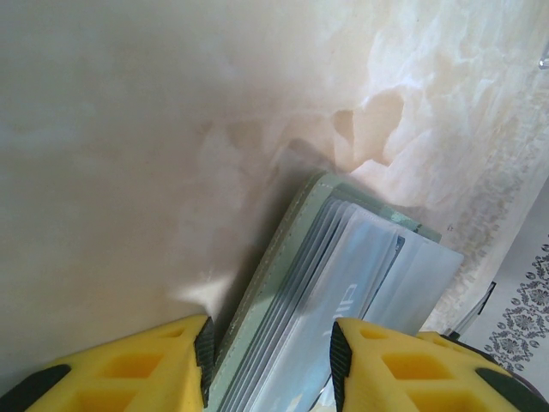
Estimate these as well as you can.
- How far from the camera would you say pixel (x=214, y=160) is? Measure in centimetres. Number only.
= 7.2
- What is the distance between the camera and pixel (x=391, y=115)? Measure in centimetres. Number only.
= 11.5
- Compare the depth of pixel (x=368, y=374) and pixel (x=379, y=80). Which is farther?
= pixel (x=379, y=80)
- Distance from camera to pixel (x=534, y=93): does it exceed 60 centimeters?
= nope
